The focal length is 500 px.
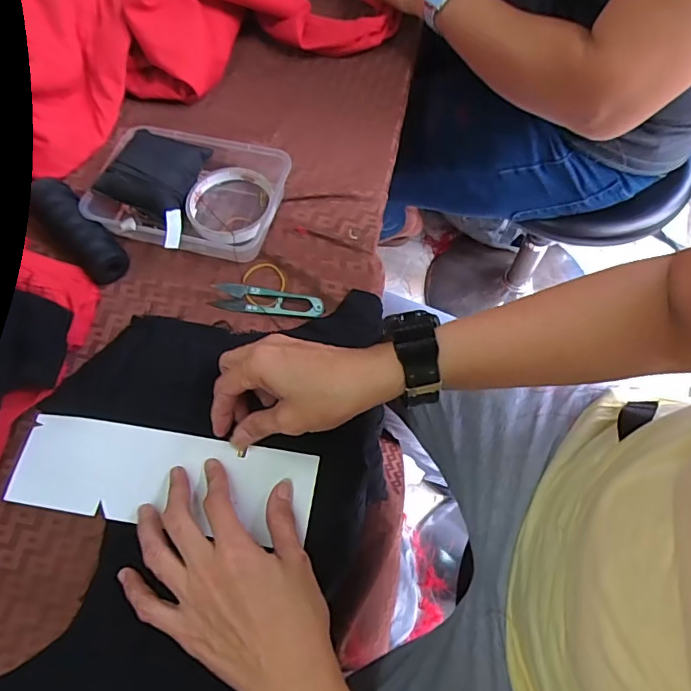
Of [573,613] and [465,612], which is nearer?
[573,613]

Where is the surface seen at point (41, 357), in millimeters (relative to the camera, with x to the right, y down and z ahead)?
(-238, 10, 392)

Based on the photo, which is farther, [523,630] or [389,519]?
[389,519]

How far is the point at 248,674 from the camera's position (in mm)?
290

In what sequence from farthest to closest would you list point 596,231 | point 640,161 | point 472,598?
point 596,231, point 640,161, point 472,598

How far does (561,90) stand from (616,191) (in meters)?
0.231

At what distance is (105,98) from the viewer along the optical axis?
53.5 centimetres

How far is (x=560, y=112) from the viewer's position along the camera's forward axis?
49.3 cm

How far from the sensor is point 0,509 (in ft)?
1.253

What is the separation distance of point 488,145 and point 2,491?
2.081ft

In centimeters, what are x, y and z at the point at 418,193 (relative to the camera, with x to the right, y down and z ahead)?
(10.6, -21.9, 72.1)

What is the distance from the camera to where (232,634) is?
0.301 metres

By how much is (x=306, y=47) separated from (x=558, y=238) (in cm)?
42.9

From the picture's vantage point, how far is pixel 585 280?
349mm

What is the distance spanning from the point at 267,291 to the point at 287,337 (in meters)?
0.100

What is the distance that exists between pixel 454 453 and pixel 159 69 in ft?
1.705

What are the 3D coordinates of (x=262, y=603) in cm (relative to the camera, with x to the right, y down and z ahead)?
(-5.0, 15.7, 30.4)

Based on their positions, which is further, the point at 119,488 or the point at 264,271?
the point at 264,271

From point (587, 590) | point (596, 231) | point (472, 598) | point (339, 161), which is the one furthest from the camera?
point (596, 231)

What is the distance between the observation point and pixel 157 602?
0.322 m

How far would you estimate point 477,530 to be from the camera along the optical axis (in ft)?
1.606

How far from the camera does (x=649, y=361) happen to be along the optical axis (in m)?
0.340

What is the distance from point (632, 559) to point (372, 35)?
0.570 meters
